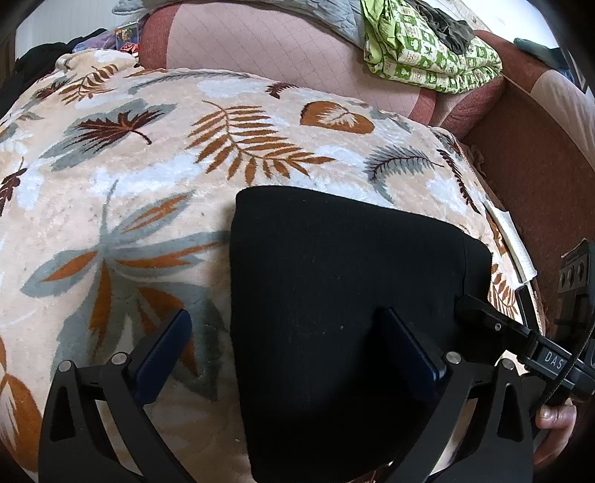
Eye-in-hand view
From the camera's viewpoint, the closer of the pink cushion at pixel [260, 48] and the leaf-patterned blanket at pixel [149, 193] is the leaf-patterned blanket.
Comparing the surface at [380, 293] and the surface at [314, 405], the smaller distance from the camera belongs to the surface at [314, 405].
Comparing the surface at [247, 312] with the surface at [169, 185], the object at greater depth is the surface at [169, 185].
The range from the camera to the surface at [367, 428] is 8 centimetres.
The z-distance from the camera to the surface at [412, 326] is 8 centimetres.
